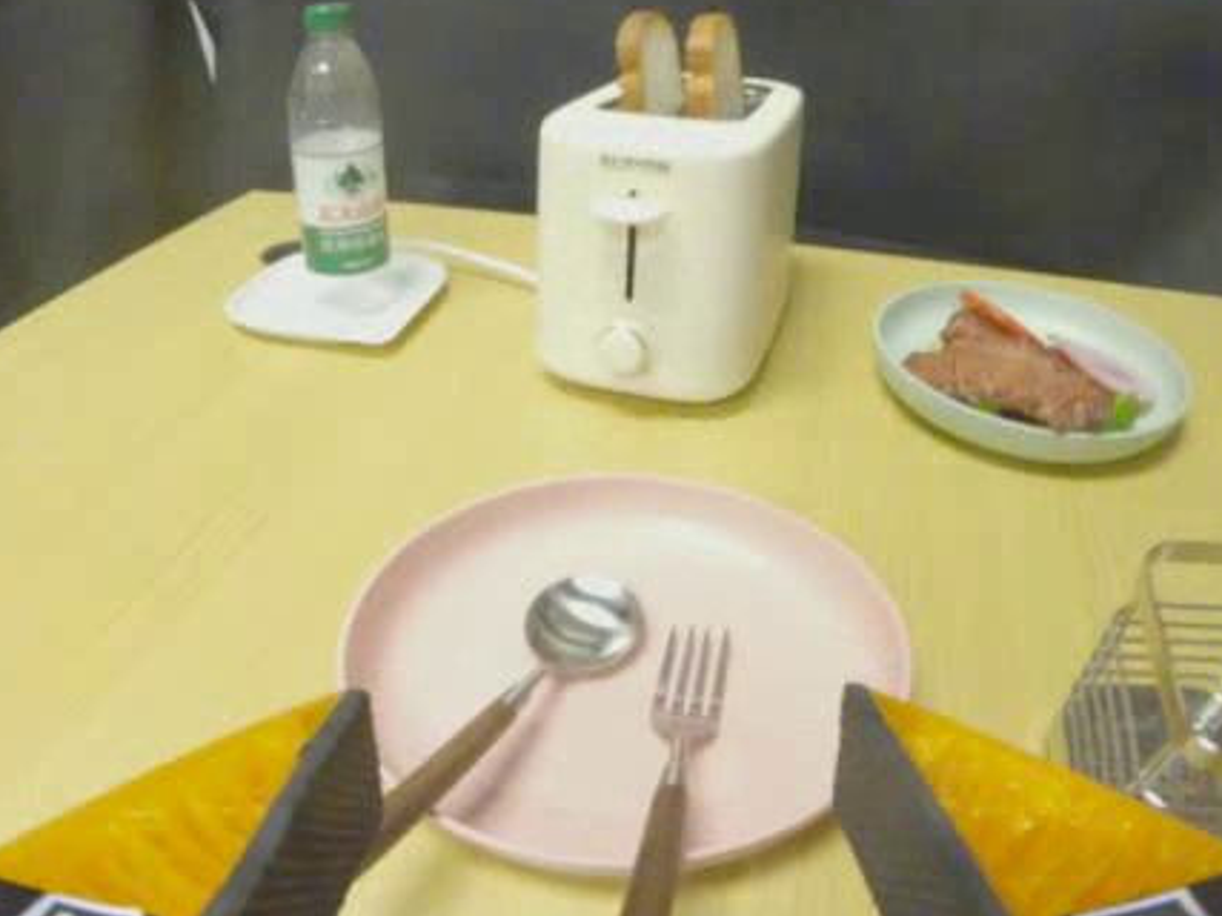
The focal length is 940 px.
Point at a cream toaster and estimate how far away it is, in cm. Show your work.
Pixel: (671, 193)
Edge pixels: (539, 240), (791, 240)
Apparent size = 791 − 539 = 252 px
Physical size ≈ 13.4 cm
Distance = focal length × physical size ÷ apparent size = 940 × 13.4 ÷ 252 = 50.0 cm
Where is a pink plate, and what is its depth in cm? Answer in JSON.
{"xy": [734, 571], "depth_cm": 38.5}
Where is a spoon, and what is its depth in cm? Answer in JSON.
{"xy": [579, 622], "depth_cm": 34.9}
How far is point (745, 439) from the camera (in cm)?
49.4
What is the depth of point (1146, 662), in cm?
24.9
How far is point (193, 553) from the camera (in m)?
0.39
